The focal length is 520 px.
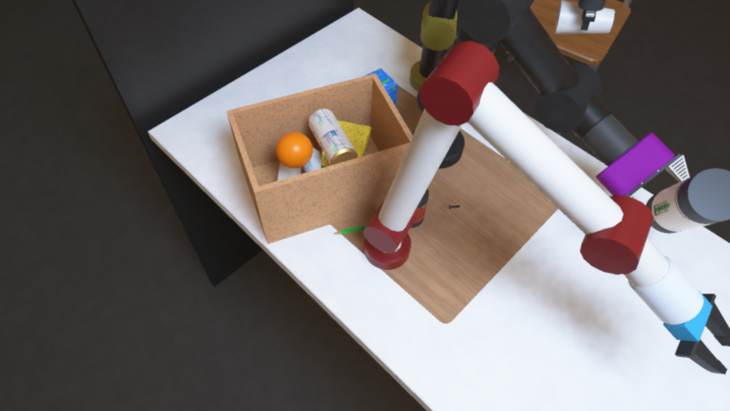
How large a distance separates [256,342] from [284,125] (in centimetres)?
95.6

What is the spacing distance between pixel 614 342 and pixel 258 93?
91.3 cm

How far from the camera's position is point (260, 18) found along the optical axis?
123.6 cm

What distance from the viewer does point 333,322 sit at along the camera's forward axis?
1786 millimetres

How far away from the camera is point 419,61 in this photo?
1.26 meters

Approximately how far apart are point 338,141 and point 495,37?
1.044ft

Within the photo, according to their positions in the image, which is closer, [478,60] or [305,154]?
[478,60]

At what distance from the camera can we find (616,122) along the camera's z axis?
35.44 inches

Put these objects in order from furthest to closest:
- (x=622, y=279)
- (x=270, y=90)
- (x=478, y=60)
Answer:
(x=270, y=90) → (x=622, y=279) → (x=478, y=60)

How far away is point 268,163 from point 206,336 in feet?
2.92

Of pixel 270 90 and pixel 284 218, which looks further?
pixel 270 90

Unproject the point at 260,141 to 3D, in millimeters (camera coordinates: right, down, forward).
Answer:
(-211, -129, 1047)

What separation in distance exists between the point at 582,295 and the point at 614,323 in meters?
0.07

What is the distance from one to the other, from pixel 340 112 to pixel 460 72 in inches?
20.74

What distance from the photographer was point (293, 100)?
39.12 inches

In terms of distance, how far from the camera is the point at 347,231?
1.01 metres

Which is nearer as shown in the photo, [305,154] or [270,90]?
[305,154]

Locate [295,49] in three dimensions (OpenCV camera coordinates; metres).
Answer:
(-0.178, -0.398, 1.325)

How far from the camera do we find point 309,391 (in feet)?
5.42

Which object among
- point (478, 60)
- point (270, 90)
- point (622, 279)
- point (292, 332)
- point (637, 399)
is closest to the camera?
point (478, 60)

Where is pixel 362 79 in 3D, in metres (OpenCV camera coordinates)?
(-0.006, -0.248, 1.022)

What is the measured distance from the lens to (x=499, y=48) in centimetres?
263.0

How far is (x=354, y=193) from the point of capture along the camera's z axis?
0.98 meters
